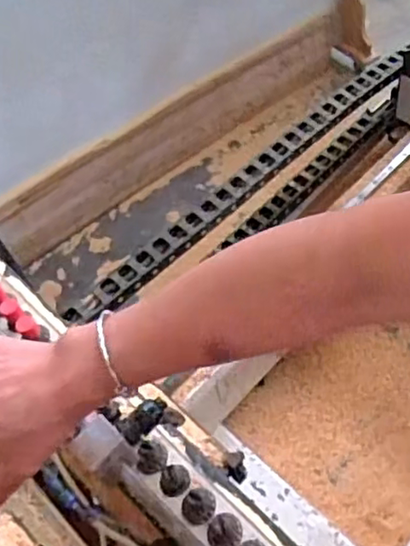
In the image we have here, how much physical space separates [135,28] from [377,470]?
1.158m

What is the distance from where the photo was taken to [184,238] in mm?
1309

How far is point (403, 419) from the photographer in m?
1.352

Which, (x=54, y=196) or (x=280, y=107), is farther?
(x=280, y=107)

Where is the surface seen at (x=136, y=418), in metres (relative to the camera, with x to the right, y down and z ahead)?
(-0.051, 0.111, 0.495)

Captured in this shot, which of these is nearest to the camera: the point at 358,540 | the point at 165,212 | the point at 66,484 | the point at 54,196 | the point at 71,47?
the point at 66,484

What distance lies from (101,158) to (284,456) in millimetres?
872

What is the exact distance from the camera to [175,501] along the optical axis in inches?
22.60

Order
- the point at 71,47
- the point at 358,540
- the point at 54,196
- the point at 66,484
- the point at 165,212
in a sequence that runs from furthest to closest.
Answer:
the point at 165,212 > the point at 54,196 > the point at 71,47 > the point at 358,540 > the point at 66,484

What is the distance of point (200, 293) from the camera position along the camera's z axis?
382 mm

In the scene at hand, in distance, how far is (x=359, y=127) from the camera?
163.0 cm

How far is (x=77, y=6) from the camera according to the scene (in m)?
1.326

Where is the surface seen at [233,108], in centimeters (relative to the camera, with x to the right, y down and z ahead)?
(8.5, -49.2, 180.7)

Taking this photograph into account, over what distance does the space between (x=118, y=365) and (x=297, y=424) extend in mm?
1043

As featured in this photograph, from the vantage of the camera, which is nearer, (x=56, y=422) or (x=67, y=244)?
(x=56, y=422)

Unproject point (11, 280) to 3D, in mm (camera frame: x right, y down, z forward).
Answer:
(-225, 6, 753)

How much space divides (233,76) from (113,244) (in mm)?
593

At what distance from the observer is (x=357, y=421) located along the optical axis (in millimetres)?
1363

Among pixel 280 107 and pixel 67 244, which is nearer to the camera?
pixel 67 244

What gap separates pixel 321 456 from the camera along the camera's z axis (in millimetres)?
1341

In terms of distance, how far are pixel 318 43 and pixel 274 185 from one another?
2.072 feet

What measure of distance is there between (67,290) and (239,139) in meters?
0.669

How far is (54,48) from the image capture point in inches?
56.03
